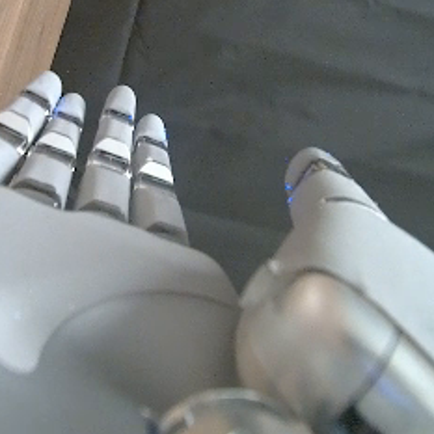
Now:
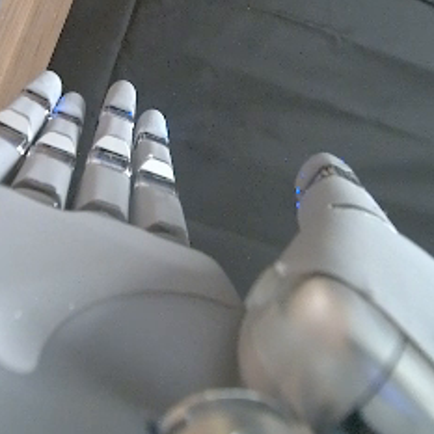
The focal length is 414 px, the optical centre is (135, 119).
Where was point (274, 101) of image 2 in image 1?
[305, 77]
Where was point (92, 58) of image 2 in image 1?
[100, 48]
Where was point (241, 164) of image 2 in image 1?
[273, 150]
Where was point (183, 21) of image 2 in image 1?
out of view
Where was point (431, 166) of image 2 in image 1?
out of view
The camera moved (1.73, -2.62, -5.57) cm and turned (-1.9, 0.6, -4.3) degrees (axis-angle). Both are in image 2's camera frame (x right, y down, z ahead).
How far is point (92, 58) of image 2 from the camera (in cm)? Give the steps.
Same point in image 1: (100, 48)
Lens distortion: small, but non-square pixels can throw off triangulation
Depth ≈ 56.0 cm
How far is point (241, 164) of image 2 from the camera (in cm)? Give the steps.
Same point in image 1: (273, 150)
Lens distortion: small
Without the rotation = (273, 150) rotated by (1.9, -0.6, 4.3) degrees = (266, 146)
Shift in x = 266 - 241 = 25 px
Pixels from centre = 266 - 135 = 131 px
Depth = (focal length · move right - pixels from centre · move ahead) / shift = (414 · 1.73 - 131 · (-5.57)) / 25 = (716.22 - (-729.67)) / 25 = 1445.89 / 25 = 57.8 cm
